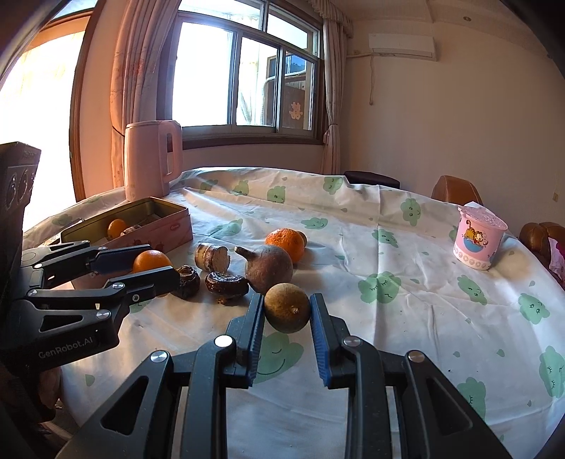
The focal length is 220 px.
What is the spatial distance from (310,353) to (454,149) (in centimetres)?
252.4

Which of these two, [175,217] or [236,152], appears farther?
[236,152]

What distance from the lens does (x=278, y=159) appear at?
186.0 centimetres

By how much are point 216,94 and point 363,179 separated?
1490 mm

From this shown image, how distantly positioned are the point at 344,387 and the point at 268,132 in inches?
78.68

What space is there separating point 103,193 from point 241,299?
0.594m

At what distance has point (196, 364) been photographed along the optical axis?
63 mm

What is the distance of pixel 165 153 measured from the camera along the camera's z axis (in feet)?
1.600

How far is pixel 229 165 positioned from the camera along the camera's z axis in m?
1.494

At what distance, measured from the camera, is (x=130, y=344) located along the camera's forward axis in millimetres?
132

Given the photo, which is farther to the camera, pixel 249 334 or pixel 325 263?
pixel 325 263

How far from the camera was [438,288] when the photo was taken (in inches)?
8.56

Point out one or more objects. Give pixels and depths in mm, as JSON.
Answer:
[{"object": "round brown-green fruit", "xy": [287, 312], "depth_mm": 104}]

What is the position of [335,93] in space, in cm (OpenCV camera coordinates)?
(54.6, -162.6, 190.4)

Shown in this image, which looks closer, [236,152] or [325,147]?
[236,152]

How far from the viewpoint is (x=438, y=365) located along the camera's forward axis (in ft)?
0.410

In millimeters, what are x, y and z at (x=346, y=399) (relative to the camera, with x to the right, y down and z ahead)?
(40, 102, 111)

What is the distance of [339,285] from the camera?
221 millimetres
